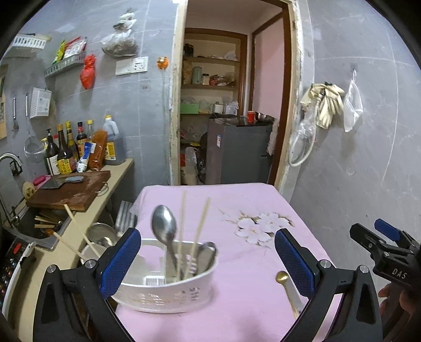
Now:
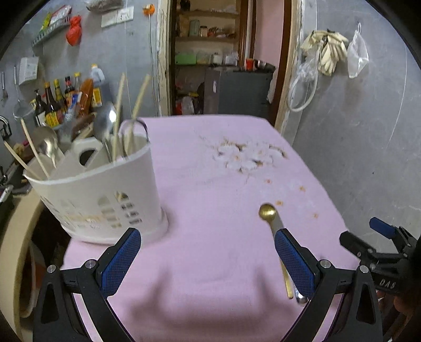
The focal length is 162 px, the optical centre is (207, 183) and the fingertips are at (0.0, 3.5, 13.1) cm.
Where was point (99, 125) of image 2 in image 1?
[155, 223]
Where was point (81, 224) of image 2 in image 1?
[146, 303]
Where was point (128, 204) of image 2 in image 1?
[196, 292]
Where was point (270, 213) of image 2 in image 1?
[284, 278]
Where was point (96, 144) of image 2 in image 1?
[159, 244]
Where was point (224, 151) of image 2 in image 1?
[243, 226]
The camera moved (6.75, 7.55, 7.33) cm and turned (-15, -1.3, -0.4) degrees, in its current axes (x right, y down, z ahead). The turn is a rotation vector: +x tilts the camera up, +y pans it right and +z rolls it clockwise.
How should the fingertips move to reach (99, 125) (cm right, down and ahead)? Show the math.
Match in image 1: (155, 223)
Lens distortion: too large to triangulate
Depth by eye ~ 15.1 cm
Right of the camera ~ -12.9 cm
Down from the camera ~ -6.9 cm
Offset = (right, down, depth) - fingertips = (-12.9, -6.9, 15.1) - (0.0, 3.5, 13.1) = (-12.9, -10.4, 2.0) cm
Between the fingers? no
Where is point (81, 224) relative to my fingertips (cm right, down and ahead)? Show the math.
Match in image 1: (146, 303)
Lens distortion: too large to triangulate
Depth by eye ~ 14.8 cm
Right of the camera ~ -15.4 cm
Down from the camera ~ 5.0 cm
Offset = (right, down, depth) - fingertips = (-15.4, 5.0, 14.8) - (0.0, 3.5, 13.1) = (-15.4, 1.5, 1.7) cm
Between the fingers? no
